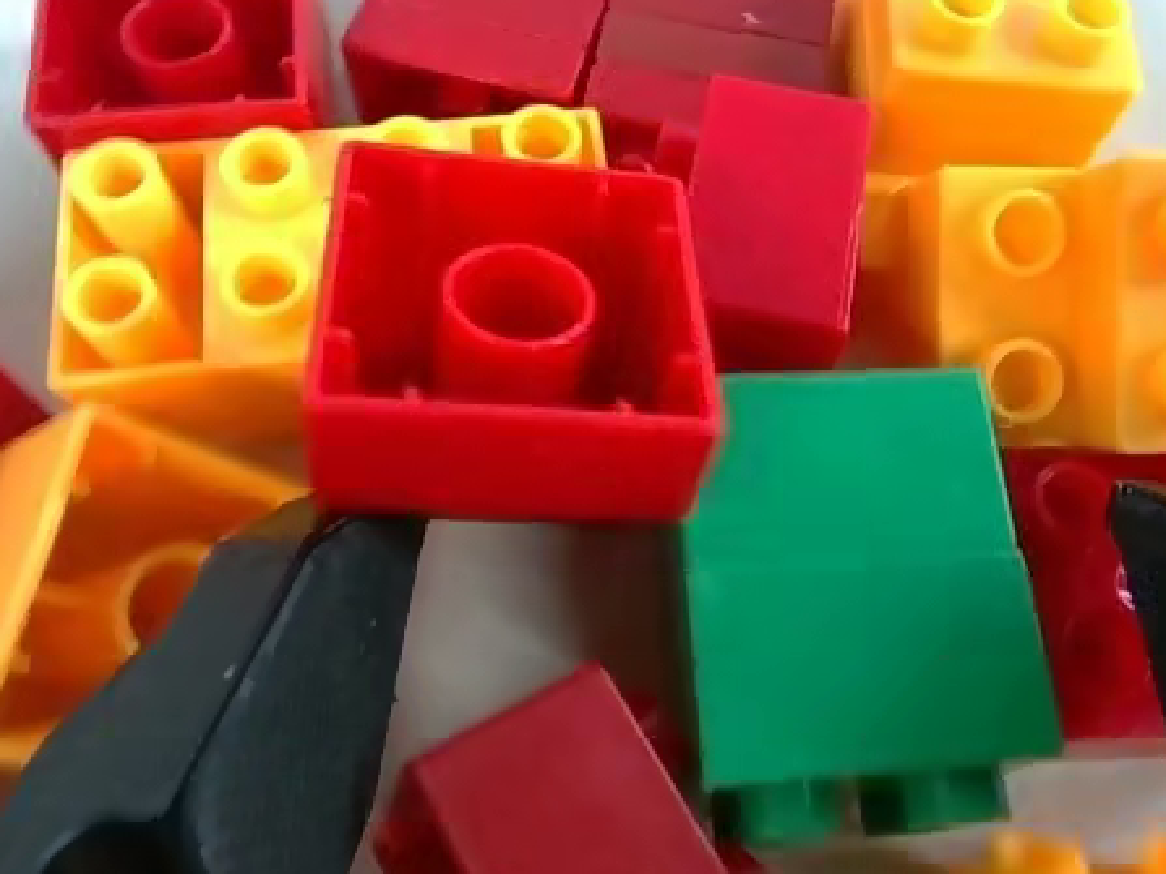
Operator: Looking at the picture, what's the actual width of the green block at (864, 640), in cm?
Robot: 3.3 centimeters
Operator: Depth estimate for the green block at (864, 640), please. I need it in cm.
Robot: 9.7 centimeters
